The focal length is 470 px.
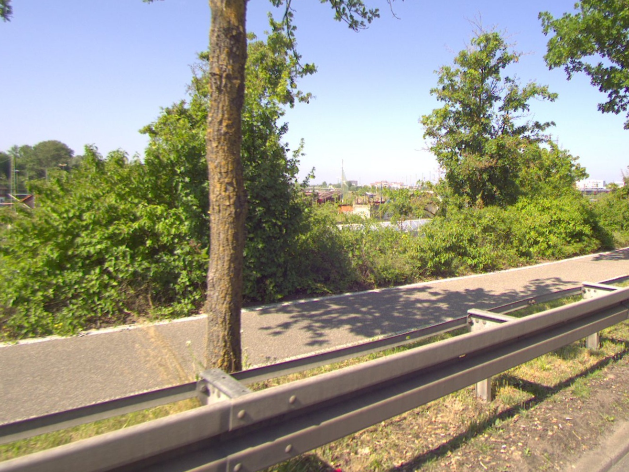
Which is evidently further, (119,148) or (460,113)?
(460,113)

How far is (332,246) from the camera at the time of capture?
818cm

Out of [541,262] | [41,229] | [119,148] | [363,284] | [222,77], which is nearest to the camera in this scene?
[222,77]

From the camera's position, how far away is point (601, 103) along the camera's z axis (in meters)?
10.6

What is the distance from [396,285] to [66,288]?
4.65 m

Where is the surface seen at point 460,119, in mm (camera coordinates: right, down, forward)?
(4486, -3447, 14104)

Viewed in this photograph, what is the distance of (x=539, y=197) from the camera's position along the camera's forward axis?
13711 mm

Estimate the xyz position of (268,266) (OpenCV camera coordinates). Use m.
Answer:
(-0.58, 0.38, 6.32)

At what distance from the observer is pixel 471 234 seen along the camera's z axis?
941 cm

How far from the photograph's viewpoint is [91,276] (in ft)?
17.7

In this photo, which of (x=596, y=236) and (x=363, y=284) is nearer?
(x=363, y=284)

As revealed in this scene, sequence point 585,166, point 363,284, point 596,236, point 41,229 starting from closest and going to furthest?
point 41,229
point 363,284
point 596,236
point 585,166

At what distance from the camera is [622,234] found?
15522mm

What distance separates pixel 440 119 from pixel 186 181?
36.4 ft

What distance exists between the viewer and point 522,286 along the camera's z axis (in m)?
8.06

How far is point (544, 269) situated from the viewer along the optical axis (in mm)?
9940

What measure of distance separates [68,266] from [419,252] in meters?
5.38

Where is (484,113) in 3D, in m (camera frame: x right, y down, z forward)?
(5.51, -3.81, 14.71)

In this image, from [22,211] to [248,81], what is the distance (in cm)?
433

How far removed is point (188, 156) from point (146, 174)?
541 mm

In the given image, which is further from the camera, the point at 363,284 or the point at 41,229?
the point at 363,284

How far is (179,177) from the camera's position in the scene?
6.06 meters

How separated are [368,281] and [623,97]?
8.37m
